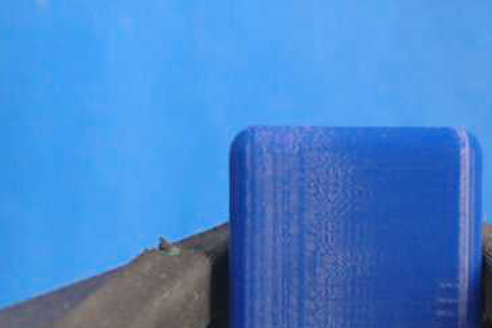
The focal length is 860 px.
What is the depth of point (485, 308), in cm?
13.6
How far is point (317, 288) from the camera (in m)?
0.127
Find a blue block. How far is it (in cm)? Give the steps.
Position in the image: (354, 222)
Edge pixels: (231, 258), (480, 258)
Size in pixels = 480 − 231 = 249 px
True size ≈ 3.7 cm
Distance from the camera = focal length × true size / size in pixels = 860 × 3.7 / 249 = 12.8 cm
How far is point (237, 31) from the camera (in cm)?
34.6
